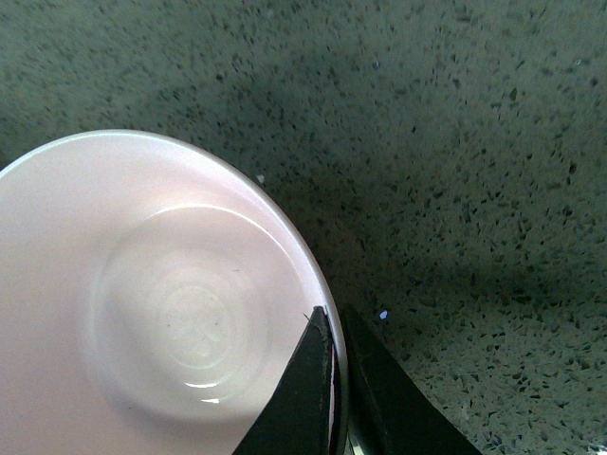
depth from camera for the surface at (x=327, y=38)
Give it in inches. -> 5.7 inches
need distance the surface at (x=156, y=185) to the surface at (x=52, y=181)
Give it in inches. -> 1.2 inches
What's the distance between the surface at (x=406, y=268) and the surface at (x=97, y=159)? Give it in inches. -> 4.0 inches
What is the range offset of the surface at (x=406, y=268) behind the surface at (x=31, y=177)? Give it in inches. -> 0.9 inches
What's the camera's distance to the surface at (x=52, y=181)? Give it in inches. -> 4.4 inches
Roughly how far is the surface at (x=73, y=211) from the surface at (x=31, y=177) in the actual scene? Give it in inches. -> 0.8 inches
